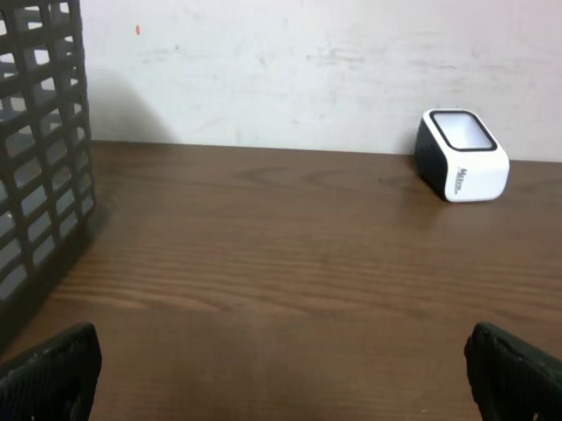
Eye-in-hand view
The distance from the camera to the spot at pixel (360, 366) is 28 centimetres.
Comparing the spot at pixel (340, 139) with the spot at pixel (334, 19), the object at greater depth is the spot at pixel (340, 139).
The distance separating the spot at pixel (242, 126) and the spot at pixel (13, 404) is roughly 54 centimetres.
